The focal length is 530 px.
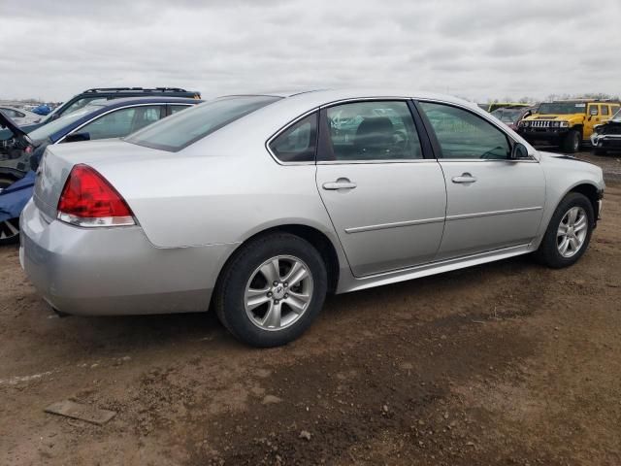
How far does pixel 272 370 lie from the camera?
2.89 metres

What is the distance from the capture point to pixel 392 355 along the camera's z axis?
10.1ft

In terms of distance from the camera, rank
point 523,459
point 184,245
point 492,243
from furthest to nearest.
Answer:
point 492,243, point 184,245, point 523,459

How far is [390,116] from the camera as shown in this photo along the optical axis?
3.56m

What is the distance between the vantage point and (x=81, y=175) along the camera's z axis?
2.59m

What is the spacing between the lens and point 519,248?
4.32 metres

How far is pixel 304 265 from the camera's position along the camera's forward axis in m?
3.10

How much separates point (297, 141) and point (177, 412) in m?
1.60

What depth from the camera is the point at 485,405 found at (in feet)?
8.52

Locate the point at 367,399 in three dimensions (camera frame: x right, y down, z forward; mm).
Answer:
(280, 820, 2617)

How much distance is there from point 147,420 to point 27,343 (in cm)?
123

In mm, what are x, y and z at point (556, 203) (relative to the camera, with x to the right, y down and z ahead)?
(2034, -245, 4391)

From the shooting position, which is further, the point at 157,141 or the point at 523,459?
the point at 157,141

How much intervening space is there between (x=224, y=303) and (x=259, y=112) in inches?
44.5

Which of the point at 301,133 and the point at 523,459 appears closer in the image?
the point at 523,459

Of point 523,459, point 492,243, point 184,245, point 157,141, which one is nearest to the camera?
point 523,459

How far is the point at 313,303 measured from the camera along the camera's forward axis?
10.5 feet

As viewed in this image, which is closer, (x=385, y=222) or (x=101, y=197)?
(x=101, y=197)

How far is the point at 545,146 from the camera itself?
18.8 meters

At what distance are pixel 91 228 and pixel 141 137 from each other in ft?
3.92

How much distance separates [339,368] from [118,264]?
128 centimetres

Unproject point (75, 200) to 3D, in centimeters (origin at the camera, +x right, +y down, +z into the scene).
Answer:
(-114, -16, 258)

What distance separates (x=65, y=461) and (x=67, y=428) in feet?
0.77
